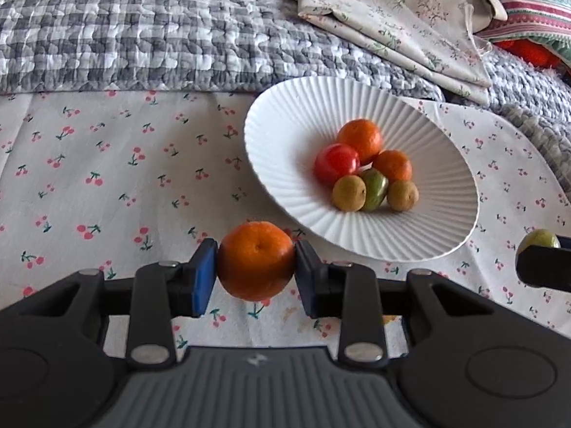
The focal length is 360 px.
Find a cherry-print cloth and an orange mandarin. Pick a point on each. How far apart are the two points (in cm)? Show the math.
Cherry-print cloth: pixel (42, 176), depth ≈ 25.8 cm
Orange mandarin: pixel (256, 260), depth ≈ 13.4 cm
Gap in the image plane ≈ 17.5 cm
Depth gap = 25.8 − 13.4 = 12.4 cm
Straight-line distance = √(gap in the image plane² + depth gap²) = √(17.5² + 12.4²) = 21.4 cm
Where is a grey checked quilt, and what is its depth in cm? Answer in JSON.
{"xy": [115, 20], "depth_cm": 34.3}
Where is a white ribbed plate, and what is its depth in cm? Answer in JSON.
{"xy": [291, 122], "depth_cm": 32.4}
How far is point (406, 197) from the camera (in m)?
0.27
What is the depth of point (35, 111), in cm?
30.7
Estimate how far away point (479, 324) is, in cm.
6.2
